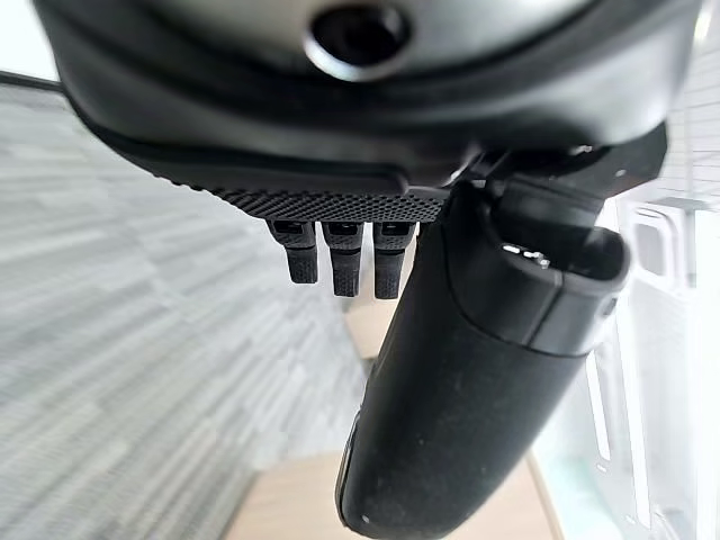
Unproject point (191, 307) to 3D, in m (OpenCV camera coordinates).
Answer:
(-0.553, 0.068, 1.021)

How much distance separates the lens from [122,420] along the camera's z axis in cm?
74.3

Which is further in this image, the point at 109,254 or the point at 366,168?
the point at 109,254

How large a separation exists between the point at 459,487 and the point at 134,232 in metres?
1.104

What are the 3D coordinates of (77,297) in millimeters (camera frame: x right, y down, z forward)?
(-651, 27, 740)

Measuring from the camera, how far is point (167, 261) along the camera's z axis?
0.991 meters

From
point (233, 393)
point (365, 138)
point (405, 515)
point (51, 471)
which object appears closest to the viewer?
point (365, 138)

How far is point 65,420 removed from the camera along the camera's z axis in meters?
0.650

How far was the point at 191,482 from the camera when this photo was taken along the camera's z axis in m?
0.846

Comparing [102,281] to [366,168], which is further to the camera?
[102,281]

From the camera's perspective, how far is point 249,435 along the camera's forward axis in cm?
107.0

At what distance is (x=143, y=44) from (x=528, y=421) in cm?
7.5

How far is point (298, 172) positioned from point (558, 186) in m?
0.039

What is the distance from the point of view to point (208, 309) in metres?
1.080

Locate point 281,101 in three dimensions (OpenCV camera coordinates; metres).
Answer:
(-0.012, -0.024, 0.044)

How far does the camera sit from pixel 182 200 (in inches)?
44.66

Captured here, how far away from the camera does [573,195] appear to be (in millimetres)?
51

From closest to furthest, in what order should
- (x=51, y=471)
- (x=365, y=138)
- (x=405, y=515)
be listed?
(x=365, y=138), (x=405, y=515), (x=51, y=471)

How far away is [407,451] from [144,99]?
6.8cm

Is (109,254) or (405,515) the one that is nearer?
(405,515)

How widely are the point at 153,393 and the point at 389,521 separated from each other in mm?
952

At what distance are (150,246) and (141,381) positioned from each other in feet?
1.227

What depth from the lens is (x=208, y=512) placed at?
0.864 metres
